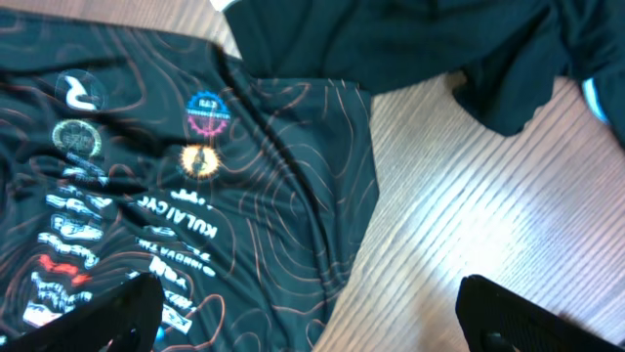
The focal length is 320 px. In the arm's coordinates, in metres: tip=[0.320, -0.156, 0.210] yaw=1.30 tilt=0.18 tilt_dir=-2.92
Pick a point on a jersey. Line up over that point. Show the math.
Jersey: at (187, 169)
Where the gripper would land: (330, 151)
Offset right in the picture ≈ -0.146 m
Offset up in the picture ≈ -0.023 m
Picture right, in the arm's axes = (cos(yaw), sin(yaw)) = (cos(1.30), sin(1.30)) = (0.267, 0.964)
Picture up, in the arm's axes = (-sin(yaw), cos(yaw)) = (-0.964, 0.267)
Move = offset right × picture right + offset up × picture up = -0.146 × (0.267, 0.964) + (-0.023) × (-0.964, 0.267) = (-0.017, -0.147) m
Goal = tip + move = (0.320, -0.156) + (-0.017, -0.147) = (0.303, -0.303) m
Length of the move = √((-0.017)² + (-0.147)²) = 0.148 m
Already lined up (within 0.02 m)? 0.148 ≥ 0.02, so no
